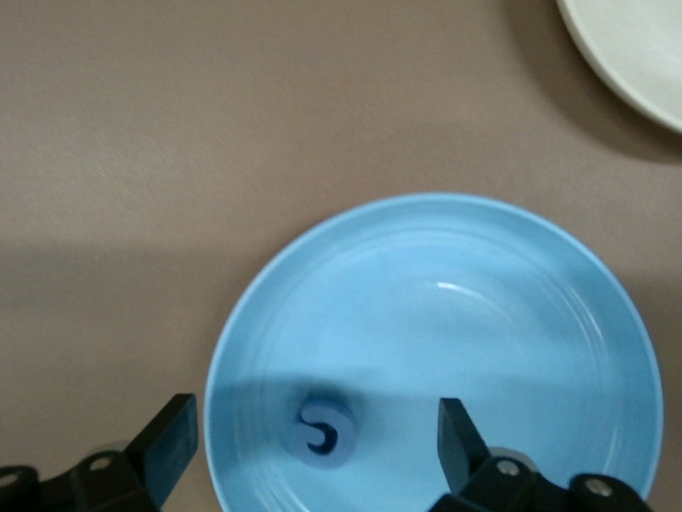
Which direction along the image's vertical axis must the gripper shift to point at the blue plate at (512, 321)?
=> Up.
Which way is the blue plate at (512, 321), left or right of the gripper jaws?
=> Right.
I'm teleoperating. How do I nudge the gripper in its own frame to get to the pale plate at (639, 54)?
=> Right 14.5 centimeters, then up 15.3 centimeters, then forward 3.7 centimeters.
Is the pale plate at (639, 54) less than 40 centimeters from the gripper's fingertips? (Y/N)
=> Y.
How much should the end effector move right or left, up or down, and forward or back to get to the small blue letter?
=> Right 0.1 centimeters, then down 2.0 centimeters, then forward 2.8 centimeters.
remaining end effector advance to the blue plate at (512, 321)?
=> 3.2 centimeters.
